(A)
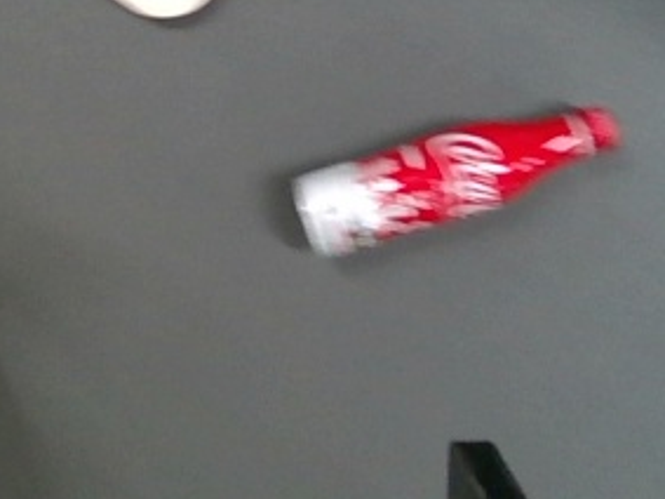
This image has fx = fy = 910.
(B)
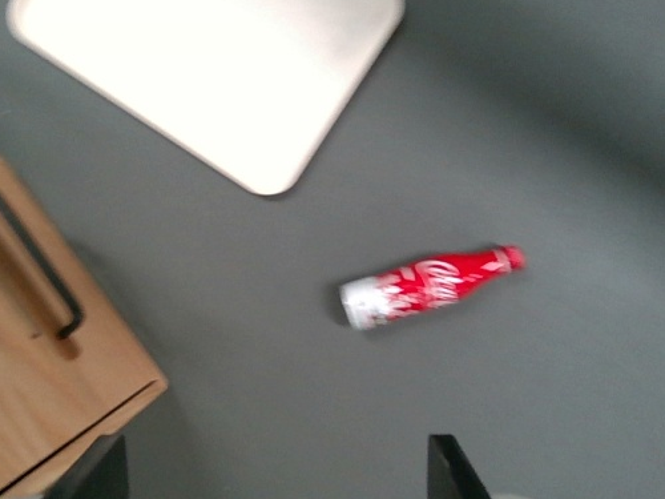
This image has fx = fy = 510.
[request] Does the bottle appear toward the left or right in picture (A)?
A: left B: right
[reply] B: right
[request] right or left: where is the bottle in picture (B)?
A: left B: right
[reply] B: right
